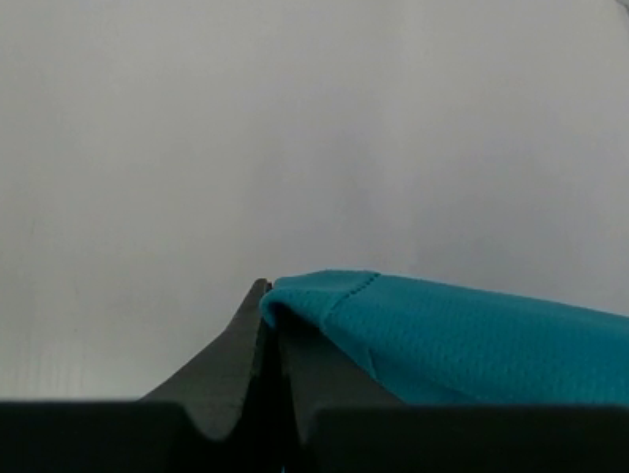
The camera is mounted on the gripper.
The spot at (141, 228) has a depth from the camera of 15 inches.
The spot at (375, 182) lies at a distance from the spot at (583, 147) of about 7 inches.
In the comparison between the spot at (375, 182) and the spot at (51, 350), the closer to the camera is the spot at (51, 350).
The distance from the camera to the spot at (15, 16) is 15 inches.
